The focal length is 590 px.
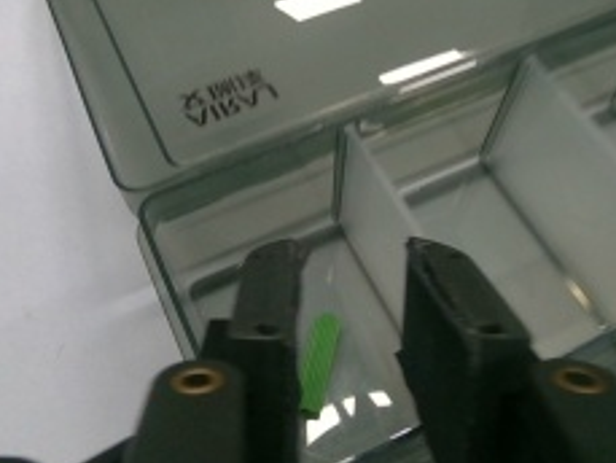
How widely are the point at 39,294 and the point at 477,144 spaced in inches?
5.16

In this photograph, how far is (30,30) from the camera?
202 millimetres

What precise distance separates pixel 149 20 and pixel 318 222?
92 millimetres

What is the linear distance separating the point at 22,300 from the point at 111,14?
3.92 inches

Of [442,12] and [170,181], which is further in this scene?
[442,12]

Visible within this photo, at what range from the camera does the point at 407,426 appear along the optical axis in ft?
0.45

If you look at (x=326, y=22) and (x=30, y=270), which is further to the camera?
(x=326, y=22)

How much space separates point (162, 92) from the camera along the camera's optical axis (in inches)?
6.81

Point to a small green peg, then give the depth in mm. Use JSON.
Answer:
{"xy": [321, 367], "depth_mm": 142}

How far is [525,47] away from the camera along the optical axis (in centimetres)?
14.7

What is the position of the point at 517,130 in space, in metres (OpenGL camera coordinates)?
(0.055, 0.026, -0.155)

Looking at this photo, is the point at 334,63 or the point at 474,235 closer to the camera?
the point at 474,235

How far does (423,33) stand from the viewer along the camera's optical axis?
0.20 metres

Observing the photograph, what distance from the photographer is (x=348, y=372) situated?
0.471 feet

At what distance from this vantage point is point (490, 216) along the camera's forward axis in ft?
0.55

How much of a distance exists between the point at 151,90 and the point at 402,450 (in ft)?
0.40

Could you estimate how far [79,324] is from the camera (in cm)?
15.0

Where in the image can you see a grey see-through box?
(585, 216)

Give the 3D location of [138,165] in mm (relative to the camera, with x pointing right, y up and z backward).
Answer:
(-45, 17, -153)
